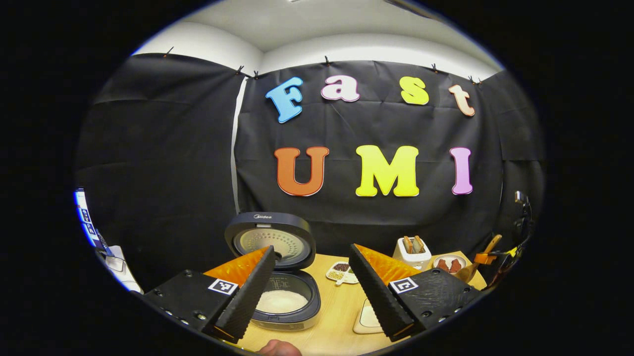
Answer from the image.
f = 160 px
Q1. Please tell me the depth of the surface at [345, 273] as seen from the camera. Reply in plain English.
A1. Seen from the camera, the surface at [345, 273] lies at a depth of 55 cm.

Q2. Please tell me the depth of the surface at [394, 72] as seen from the camera. Reply in plain English.
A2. Seen from the camera, the surface at [394, 72] lies at a depth of 69 cm.

Q3. Please tell me the depth of the surface at [207, 108] as seen from the camera. Reply in plain English.
A3. Seen from the camera, the surface at [207, 108] lies at a depth of 68 cm.

Q4. Please tell me the depth of the surface at [268, 68] as seen from the camera. Reply in plain English.
A4. Seen from the camera, the surface at [268, 68] lies at a depth of 88 cm.

